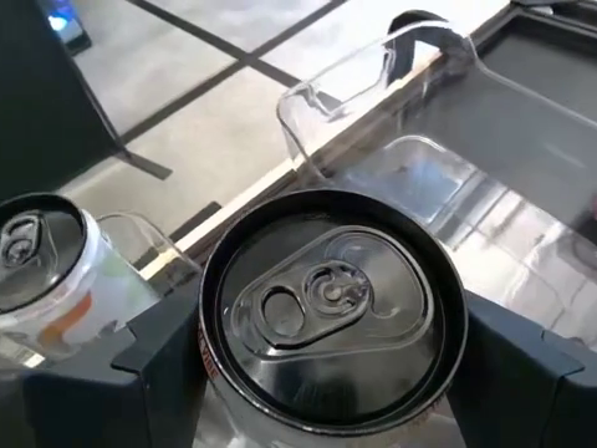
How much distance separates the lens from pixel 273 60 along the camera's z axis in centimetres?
202.6

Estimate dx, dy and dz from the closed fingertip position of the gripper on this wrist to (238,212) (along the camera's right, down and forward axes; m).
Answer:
(-0.058, -0.030, 0.233)

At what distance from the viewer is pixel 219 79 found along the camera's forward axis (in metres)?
1.97

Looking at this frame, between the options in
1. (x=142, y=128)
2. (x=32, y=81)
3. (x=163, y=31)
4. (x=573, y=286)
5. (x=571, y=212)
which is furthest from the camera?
(x=163, y=31)

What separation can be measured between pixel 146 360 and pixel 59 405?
2.0cm

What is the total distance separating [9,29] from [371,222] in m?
1.49

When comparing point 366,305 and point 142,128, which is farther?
point 142,128

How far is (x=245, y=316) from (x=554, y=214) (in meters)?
0.34

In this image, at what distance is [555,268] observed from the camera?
30.7 centimetres

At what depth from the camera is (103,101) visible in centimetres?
193.2

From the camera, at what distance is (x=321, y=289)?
8.9 centimetres

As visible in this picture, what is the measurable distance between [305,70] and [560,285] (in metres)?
1.83

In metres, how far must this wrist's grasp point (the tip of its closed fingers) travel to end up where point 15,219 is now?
0.14

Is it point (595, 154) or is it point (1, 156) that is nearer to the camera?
point (595, 154)

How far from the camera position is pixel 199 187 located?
1534 mm

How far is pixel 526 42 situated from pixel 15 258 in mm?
554

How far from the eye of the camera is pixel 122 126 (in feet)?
5.92

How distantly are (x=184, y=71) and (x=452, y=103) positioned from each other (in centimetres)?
187.7

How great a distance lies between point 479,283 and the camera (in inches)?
12.00

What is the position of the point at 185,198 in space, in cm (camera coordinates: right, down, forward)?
(-42.6, -9.6, 150.9)

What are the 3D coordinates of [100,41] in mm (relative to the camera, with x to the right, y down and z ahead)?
(-1155, -1059, 2293)

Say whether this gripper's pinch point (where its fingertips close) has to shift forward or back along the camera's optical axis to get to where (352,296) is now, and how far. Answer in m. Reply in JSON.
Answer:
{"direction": "back", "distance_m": 0.022}

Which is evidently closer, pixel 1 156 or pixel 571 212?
pixel 571 212

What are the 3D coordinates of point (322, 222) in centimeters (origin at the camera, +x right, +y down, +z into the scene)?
(0.6, 0.0, 9.8)

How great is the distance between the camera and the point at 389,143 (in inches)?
15.77

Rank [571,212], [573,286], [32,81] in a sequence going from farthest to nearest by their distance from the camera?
1. [32,81]
2. [571,212]
3. [573,286]

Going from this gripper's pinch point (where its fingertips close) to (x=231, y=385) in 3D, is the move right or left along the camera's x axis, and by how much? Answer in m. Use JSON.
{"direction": "left", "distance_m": 0.020}
